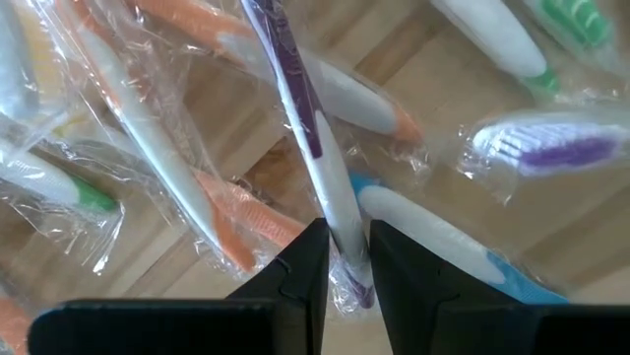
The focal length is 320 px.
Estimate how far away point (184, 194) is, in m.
0.10
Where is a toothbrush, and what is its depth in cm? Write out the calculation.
Location: (333, 206)
Endpoints: (302, 155), (335, 142)
Apparent span = √((335 − 302)² + (155 − 142)²) = 35 px
Physical span ≈ 1.0 cm
Depth = focal length × physical span / apparent span = 320 × 1.0 / 35 = 9.1 cm
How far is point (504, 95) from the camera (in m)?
0.10
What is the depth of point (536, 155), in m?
0.11
